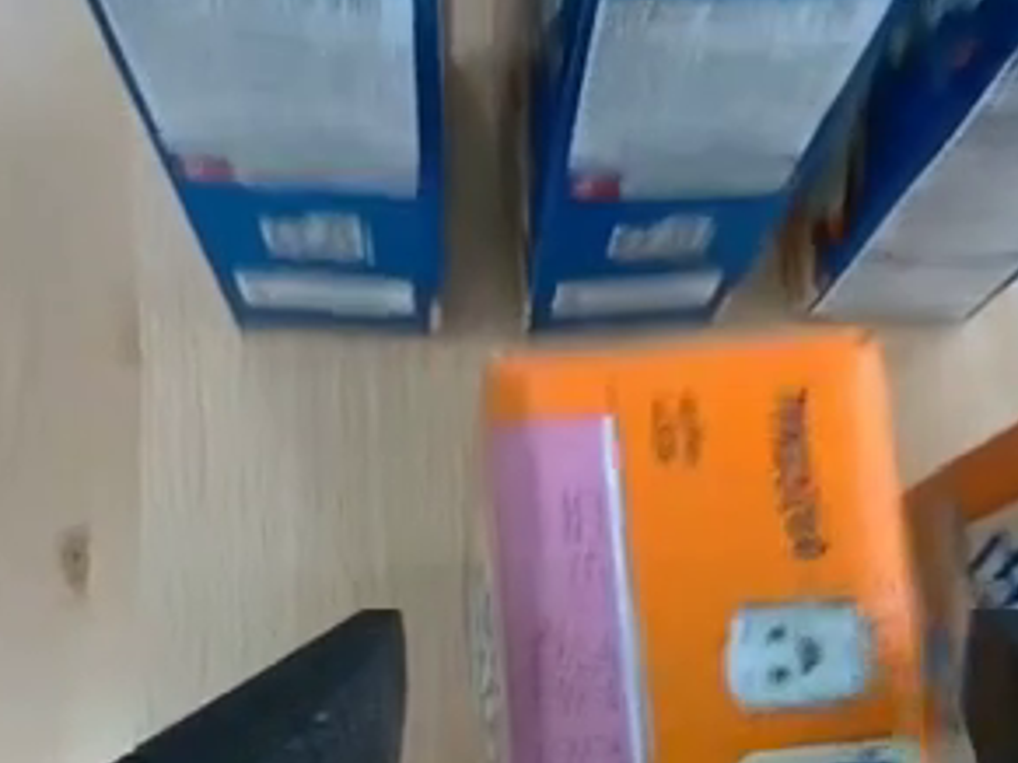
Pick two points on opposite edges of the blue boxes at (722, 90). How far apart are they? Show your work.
True span ~ 4.5 cm
Edges: (546, 81), (861, 98)
Span in pixels = sqrt((861 - 546)**2 + (98 - 81)**2) = 315 px
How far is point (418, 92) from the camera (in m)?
0.152
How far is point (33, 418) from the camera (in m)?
0.371
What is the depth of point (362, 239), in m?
0.192
